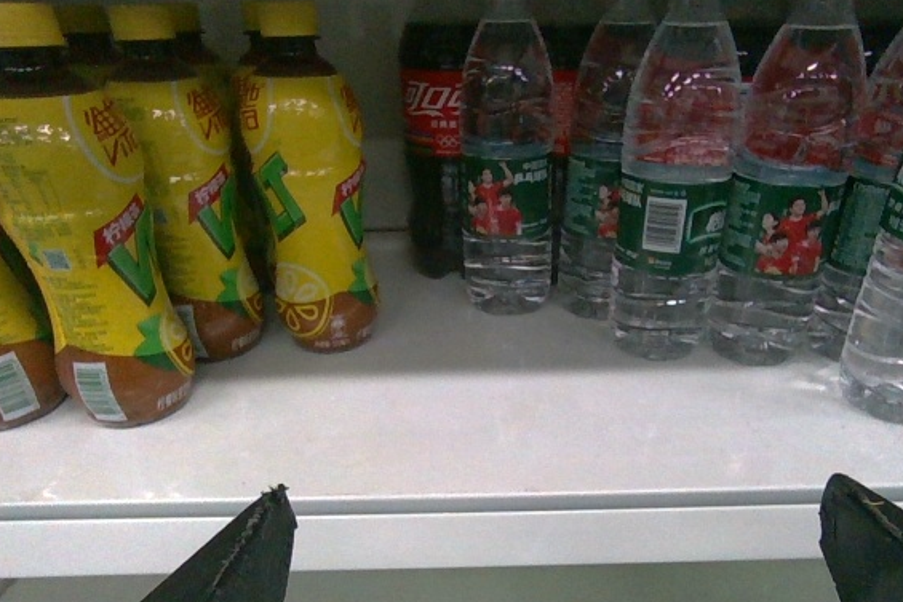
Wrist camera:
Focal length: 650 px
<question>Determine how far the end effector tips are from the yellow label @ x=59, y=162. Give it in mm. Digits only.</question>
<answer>289</answer>
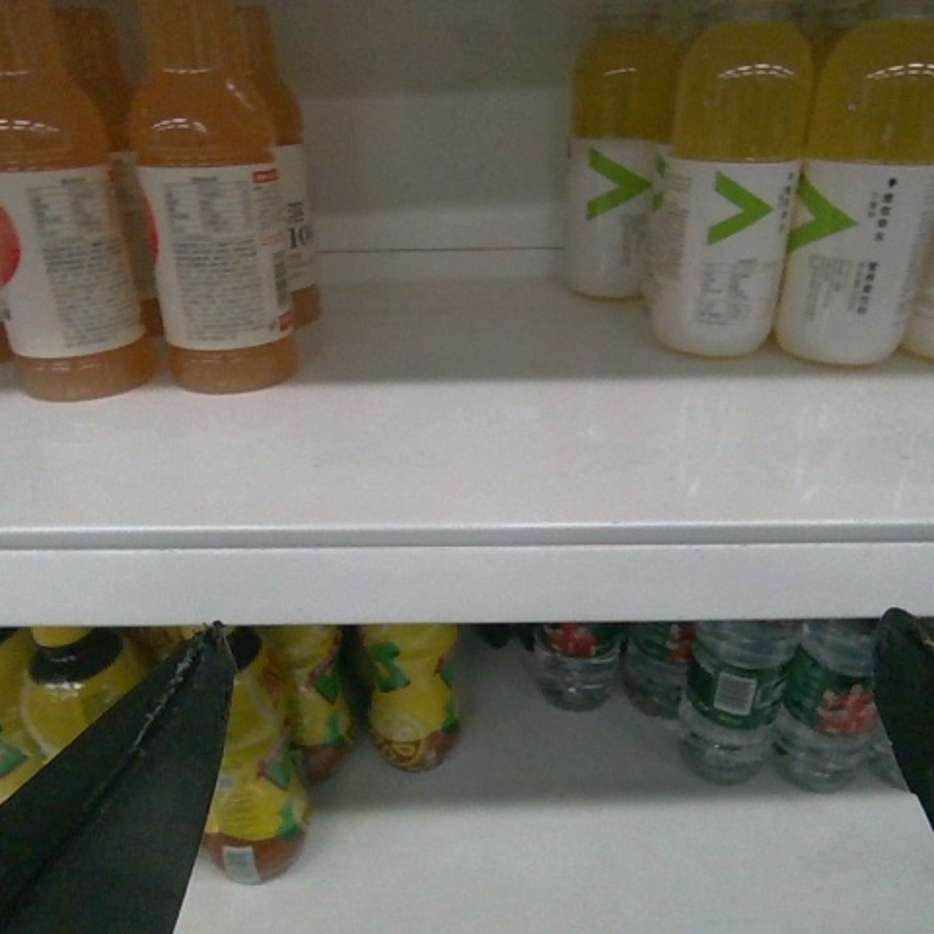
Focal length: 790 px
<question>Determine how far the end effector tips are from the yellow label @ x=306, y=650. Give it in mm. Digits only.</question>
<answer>408</answer>
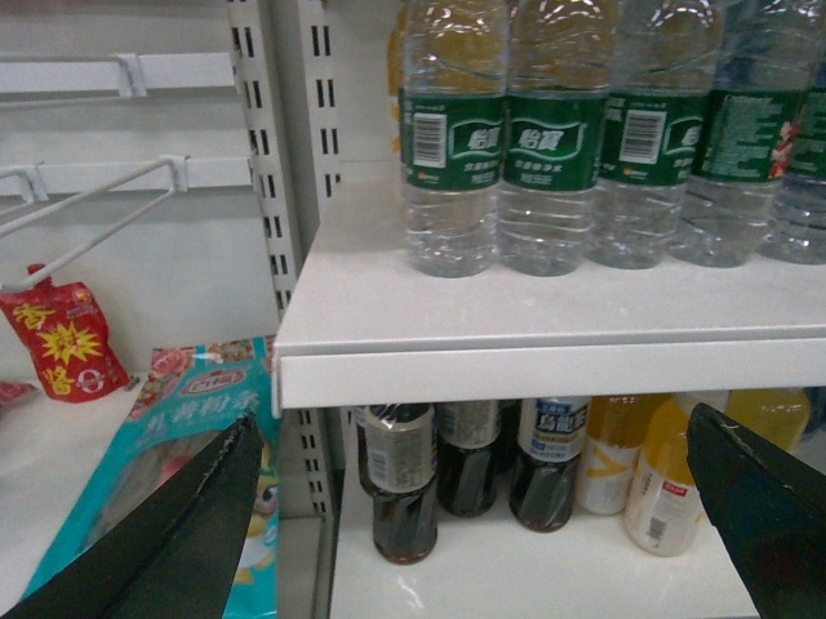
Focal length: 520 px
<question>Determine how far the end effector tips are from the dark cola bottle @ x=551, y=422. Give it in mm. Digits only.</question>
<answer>373</answer>
